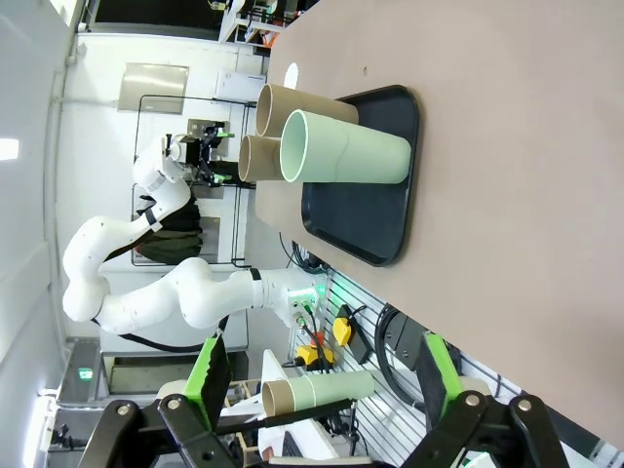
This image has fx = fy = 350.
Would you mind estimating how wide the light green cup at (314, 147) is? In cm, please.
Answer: 7.2 centimeters
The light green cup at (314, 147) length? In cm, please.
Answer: 17.1 centimeters
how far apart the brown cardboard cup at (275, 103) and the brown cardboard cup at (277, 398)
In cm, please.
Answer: 55.1 centimeters
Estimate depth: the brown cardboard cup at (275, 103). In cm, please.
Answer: 48.9 centimeters
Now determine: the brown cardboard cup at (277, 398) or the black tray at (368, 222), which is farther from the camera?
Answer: The brown cardboard cup
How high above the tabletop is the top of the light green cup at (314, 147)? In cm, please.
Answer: 16.2 centimeters
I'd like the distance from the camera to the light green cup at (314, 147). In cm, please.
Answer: 37.6 centimeters
